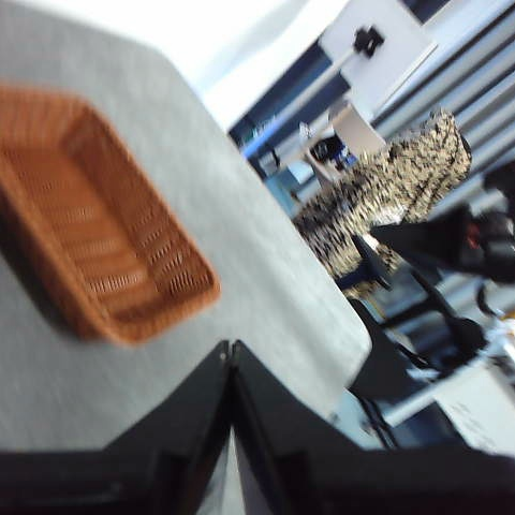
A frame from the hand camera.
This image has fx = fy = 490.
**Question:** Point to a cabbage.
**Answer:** No cabbage in view, so I can't say.

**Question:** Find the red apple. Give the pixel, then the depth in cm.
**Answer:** I'd need a view that shows the red apple, and this one doesn't.

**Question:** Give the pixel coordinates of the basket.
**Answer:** (77, 209)

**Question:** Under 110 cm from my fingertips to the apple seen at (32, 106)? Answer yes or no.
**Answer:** I don't see the apple anywhere in the frame.

